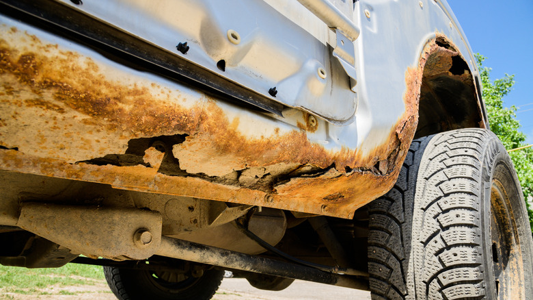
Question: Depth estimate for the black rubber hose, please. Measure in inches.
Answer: The black rubber hose appears at a camera distance of 41.9 in.

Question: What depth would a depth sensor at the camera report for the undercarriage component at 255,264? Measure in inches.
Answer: In this image, the depth of the undercarriage component at 255,264 is roughly 37.8 in.

